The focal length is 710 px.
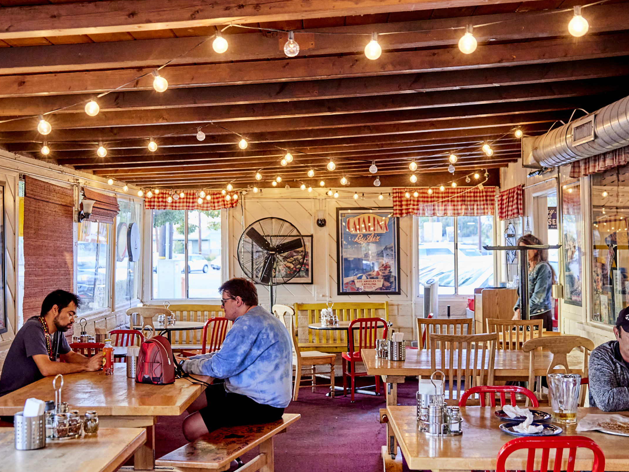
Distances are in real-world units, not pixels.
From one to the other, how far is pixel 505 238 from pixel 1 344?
6.41 meters

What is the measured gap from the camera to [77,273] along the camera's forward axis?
29.8 ft

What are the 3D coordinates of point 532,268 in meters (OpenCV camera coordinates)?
(2.47, 0.36, 8.14)

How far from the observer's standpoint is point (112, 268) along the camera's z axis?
10.3 meters

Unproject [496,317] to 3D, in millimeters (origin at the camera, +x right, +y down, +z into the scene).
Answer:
(2115, 948, 8353)

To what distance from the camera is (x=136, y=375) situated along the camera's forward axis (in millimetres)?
4797

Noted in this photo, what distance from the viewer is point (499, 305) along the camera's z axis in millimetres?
8284

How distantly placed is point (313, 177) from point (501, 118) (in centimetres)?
436

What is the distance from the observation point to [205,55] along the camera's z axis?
13.7 ft

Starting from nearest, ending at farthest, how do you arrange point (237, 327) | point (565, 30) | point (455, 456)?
point (455, 456), point (565, 30), point (237, 327)

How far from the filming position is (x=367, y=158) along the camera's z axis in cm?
873

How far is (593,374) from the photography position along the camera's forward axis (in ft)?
13.1

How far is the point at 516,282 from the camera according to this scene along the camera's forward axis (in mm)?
9495

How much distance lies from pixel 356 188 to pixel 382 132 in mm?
4814

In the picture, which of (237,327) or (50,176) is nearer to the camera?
(237,327)

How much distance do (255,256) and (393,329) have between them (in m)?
2.46

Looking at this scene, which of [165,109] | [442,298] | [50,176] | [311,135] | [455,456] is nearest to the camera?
[455,456]

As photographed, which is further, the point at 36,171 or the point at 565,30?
the point at 36,171

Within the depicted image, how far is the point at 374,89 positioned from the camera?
5.13 m

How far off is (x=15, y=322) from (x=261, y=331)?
3.76 m

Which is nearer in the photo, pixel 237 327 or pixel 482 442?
pixel 482 442

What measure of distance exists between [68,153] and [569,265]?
5.51 m

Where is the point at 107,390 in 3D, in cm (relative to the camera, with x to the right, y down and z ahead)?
(-135, 100, 455)
